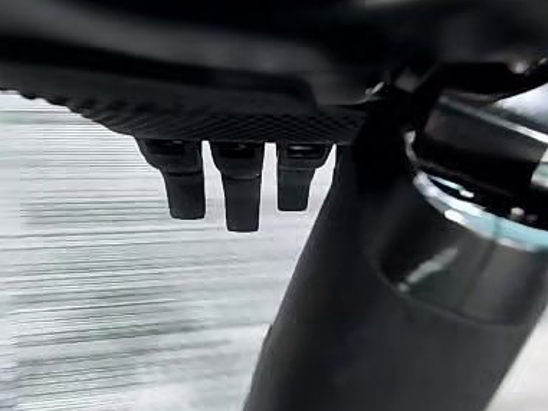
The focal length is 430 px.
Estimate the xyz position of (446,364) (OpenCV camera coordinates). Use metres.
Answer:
(0.030, 0.027, 0.073)

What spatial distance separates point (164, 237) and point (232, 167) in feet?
1.51

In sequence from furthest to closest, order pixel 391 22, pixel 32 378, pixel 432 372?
pixel 32 378, pixel 432 372, pixel 391 22

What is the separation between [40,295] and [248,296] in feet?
0.83

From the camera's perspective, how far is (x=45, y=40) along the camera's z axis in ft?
0.19

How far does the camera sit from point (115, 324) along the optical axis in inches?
21.74

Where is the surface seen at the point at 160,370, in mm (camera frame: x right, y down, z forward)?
(-143, 209, 550)

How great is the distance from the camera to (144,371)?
0.55 m

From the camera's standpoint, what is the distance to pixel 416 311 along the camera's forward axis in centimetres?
7.0

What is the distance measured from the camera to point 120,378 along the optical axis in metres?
0.54

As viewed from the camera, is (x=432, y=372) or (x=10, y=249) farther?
(x=10, y=249)

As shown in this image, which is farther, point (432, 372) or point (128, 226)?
point (128, 226)

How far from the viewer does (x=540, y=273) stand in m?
0.06

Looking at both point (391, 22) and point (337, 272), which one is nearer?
point (391, 22)

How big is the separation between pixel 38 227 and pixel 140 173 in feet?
0.46

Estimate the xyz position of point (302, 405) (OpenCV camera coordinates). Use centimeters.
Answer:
(0.6, 4.4, 9.3)

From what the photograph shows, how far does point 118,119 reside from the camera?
0.08 m

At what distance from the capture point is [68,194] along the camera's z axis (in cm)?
56.8

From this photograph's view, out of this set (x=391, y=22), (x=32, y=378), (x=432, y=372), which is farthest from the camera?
(x=32, y=378)

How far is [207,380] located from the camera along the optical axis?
0.55 meters

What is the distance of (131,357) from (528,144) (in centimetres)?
56.7

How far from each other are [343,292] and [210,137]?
1.62 inches
